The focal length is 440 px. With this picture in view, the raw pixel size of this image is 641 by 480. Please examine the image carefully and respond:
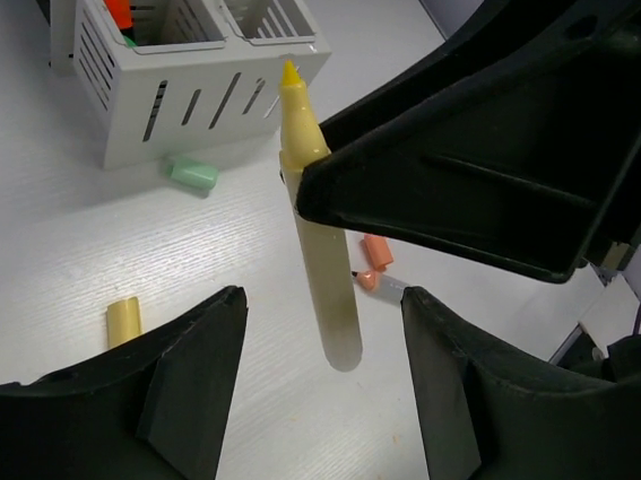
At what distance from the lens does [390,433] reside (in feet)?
1.365

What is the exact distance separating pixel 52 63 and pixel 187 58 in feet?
0.543

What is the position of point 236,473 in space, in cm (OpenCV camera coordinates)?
(-6.4, 18.1, 34.0)

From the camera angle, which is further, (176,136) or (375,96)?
(176,136)

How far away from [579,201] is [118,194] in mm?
363

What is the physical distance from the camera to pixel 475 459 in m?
0.068

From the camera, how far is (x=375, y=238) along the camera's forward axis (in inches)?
19.07

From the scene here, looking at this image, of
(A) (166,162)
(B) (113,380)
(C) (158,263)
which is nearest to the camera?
(B) (113,380)

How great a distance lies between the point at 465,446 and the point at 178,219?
36.5 centimetres

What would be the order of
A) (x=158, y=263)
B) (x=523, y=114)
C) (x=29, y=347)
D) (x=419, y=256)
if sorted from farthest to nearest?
(x=419, y=256) → (x=158, y=263) → (x=29, y=347) → (x=523, y=114)

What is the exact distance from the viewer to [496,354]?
0.084m

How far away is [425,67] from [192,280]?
0.300m

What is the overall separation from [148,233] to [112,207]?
0.036 m

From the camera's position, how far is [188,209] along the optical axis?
1.347 feet

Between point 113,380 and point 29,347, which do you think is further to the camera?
point 29,347

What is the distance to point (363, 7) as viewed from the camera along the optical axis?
2.252ft

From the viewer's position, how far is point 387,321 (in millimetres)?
466

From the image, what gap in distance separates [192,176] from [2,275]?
16.2cm

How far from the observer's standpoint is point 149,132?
36.9 cm

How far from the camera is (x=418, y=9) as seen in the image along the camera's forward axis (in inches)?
30.36

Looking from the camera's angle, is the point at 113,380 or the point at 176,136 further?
the point at 176,136

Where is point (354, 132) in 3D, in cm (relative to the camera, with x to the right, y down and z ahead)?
(1.1, -3.4, 14.0)

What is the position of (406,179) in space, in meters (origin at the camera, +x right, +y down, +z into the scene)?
(0.023, -0.016, 0.117)
